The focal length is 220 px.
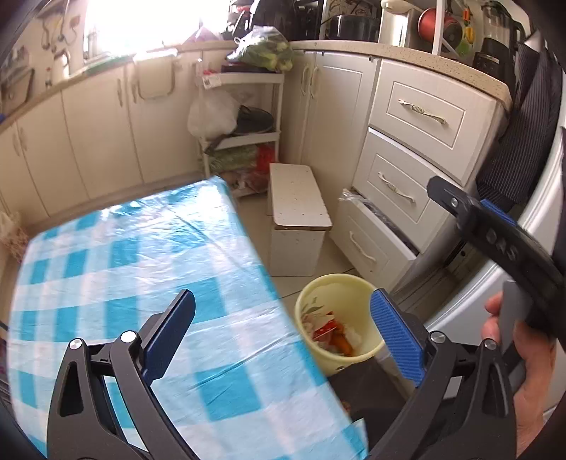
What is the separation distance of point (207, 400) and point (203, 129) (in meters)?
0.85

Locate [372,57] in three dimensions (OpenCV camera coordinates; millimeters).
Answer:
(254, -485, 426)

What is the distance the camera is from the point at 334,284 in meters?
0.51

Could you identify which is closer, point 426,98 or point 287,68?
point 426,98

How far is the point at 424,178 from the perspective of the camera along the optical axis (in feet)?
1.44

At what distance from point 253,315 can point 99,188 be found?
1.19 metres

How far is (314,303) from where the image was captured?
54.0cm

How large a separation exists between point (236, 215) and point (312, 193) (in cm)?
42.4

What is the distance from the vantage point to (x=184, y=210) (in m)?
0.34

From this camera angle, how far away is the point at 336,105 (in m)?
0.64

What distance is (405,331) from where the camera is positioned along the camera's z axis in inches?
2.85

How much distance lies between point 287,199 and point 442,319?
1.811 ft

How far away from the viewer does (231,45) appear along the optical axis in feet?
2.35

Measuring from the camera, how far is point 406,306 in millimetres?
710

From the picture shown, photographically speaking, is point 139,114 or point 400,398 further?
point 139,114

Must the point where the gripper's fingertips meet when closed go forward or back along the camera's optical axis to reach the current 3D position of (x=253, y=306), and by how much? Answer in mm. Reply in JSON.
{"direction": "forward", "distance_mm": 106}

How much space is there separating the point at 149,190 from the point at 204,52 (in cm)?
77.8

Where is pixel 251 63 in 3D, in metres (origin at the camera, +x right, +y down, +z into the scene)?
(-0.110, -0.615, 0.630)

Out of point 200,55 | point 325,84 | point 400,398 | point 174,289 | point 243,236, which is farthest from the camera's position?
point 200,55

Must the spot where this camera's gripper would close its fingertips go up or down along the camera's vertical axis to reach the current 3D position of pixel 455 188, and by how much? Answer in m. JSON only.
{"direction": "up", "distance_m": 0.065}

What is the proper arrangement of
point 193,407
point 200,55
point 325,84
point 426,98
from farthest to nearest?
1. point 200,55
2. point 325,84
3. point 426,98
4. point 193,407

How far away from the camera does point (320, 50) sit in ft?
1.93

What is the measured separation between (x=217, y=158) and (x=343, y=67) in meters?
0.62

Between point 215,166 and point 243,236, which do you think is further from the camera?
point 215,166

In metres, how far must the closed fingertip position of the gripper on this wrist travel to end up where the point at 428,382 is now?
0.10

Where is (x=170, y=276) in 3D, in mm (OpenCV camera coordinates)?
(-144, 61, 253)

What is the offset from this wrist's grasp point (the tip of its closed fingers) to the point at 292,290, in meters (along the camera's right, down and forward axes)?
(0.037, 0.175, 0.613)
